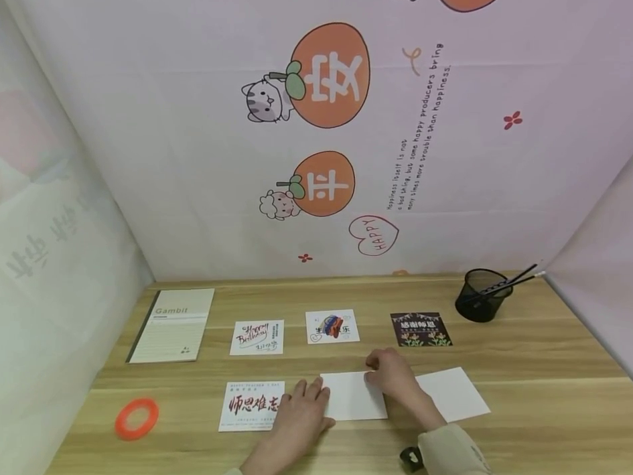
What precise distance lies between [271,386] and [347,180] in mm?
460

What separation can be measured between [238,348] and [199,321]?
127mm

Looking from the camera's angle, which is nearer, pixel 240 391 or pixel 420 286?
pixel 240 391

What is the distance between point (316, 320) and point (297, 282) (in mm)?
148

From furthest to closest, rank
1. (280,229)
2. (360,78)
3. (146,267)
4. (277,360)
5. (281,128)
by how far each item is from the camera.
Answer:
(146,267) → (280,229) → (277,360) → (281,128) → (360,78)

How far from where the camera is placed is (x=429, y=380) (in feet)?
1.956

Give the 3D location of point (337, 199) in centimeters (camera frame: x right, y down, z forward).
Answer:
(4.3, -8.8, 65.9)

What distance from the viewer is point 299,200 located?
0.652 metres

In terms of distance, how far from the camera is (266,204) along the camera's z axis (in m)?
0.655

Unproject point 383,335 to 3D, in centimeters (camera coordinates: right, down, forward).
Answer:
(14.3, 23.2, 68.5)

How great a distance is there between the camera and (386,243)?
752 mm

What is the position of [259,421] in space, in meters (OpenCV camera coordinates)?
(-0.098, 0.352, 0.544)

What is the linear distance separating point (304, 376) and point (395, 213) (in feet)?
1.337

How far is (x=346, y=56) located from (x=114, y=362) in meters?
0.749

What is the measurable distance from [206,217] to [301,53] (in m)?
0.394

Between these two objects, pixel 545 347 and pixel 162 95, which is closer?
pixel 162 95

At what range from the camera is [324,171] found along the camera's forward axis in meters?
0.613

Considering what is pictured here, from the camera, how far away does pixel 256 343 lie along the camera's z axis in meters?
0.670

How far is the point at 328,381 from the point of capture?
606 millimetres

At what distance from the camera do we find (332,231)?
2.380ft

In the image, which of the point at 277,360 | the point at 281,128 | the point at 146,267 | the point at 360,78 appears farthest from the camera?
the point at 146,267

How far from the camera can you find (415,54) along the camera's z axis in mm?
473

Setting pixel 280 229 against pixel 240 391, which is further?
pixel 280 229
